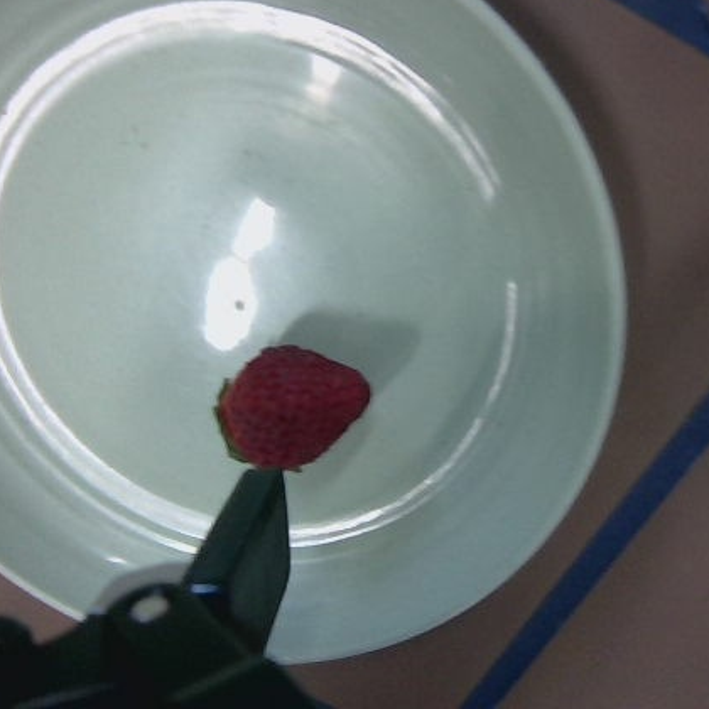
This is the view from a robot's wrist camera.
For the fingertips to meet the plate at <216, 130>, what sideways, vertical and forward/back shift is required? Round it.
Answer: Left 7 centimeters; up 7 centimeters; forward 4 centimeters.
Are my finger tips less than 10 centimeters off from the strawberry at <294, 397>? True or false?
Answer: True.
